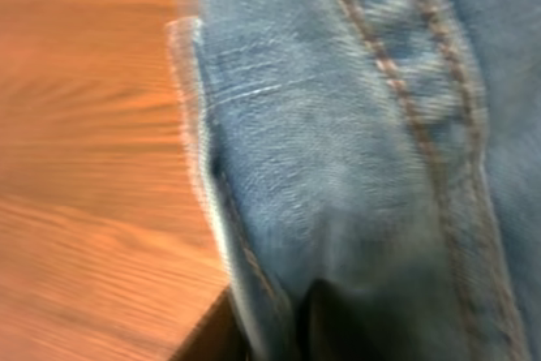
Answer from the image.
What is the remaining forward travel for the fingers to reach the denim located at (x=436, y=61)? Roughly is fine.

25 cm

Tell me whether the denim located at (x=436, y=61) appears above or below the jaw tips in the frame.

above

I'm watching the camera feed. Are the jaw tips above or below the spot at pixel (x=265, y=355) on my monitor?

above

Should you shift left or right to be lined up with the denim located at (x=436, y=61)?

right

